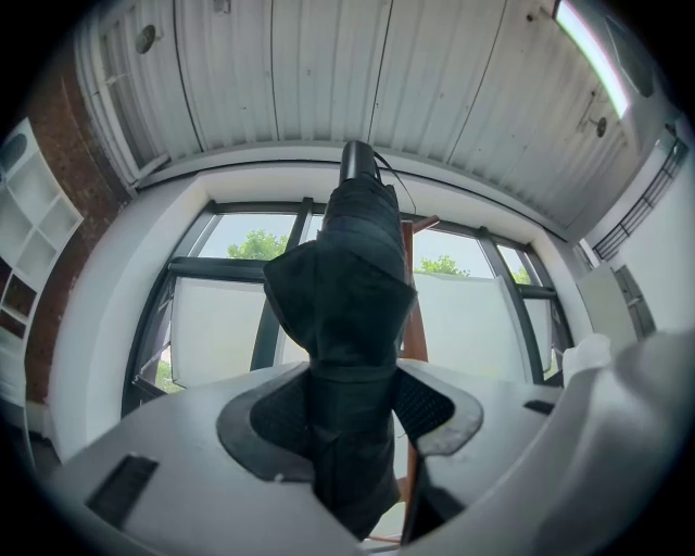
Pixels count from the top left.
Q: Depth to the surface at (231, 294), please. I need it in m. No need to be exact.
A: The surface at (231, 294) sits about 0.86 metres away.
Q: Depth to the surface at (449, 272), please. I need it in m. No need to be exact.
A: The surface at (449, 272) sits about 1.08 metres away.
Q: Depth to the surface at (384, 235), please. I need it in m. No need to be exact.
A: The surface at (384, 235) sits about 0.08 metres away.
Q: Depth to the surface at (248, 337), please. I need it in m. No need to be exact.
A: The surface at (248, 337) sits about 0.78 metres away.
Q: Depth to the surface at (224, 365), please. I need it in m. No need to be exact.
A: The surface at (224, 365) sits about 0.70 metres away.
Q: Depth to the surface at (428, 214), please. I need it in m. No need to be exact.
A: The surface at (428, 214) sits about 1.24 metres away.
